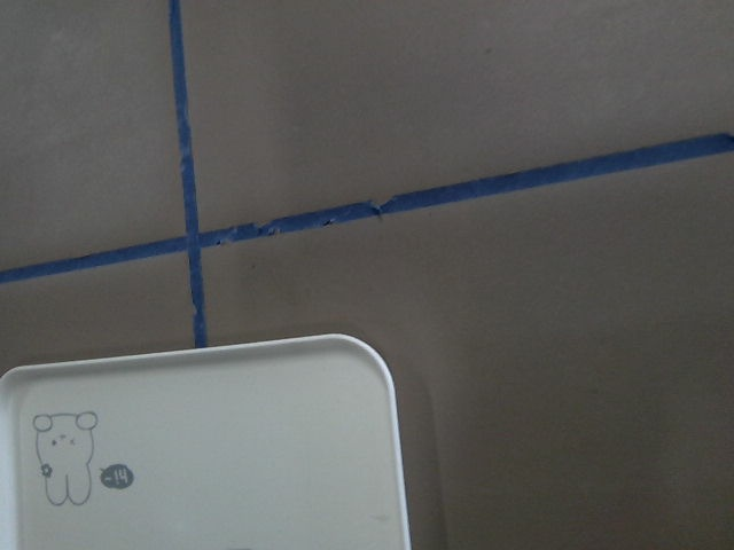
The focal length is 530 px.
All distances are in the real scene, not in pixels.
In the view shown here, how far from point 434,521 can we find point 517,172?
19.6 cm

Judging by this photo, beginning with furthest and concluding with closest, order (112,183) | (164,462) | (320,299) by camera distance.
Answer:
(112,183)
(164,462)
(320,299)

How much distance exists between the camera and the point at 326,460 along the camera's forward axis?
310mm

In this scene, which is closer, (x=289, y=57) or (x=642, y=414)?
(x=642, y=414)

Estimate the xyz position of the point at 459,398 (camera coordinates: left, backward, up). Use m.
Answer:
(-0.050, -0.290, -0.068)

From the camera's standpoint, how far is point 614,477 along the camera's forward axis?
0.864ft

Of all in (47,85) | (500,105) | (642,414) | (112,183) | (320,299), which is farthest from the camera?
(47,85)

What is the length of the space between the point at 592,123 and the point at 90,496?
1.296 ft

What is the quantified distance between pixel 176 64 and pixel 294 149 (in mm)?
115

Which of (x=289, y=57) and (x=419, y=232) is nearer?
(x=419, y=232)

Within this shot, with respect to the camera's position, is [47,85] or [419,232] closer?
[419,232]

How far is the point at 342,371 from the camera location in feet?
1.017

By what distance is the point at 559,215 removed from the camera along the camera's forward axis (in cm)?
27.9

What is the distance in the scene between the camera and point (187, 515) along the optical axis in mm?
338

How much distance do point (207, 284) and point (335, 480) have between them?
148 mm

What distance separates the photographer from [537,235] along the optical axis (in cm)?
28.2

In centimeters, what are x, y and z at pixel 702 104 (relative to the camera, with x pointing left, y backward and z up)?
(-16.4, -26.0, 8.3)

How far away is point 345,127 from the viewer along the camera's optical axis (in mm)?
322

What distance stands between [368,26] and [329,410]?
0.231 metres

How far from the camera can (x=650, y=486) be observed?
10.15 inches

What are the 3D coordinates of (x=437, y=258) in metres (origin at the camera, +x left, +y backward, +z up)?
(-0.039, -0.299, 0.008)

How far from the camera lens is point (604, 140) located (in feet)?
0.897

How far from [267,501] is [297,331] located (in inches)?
4.08
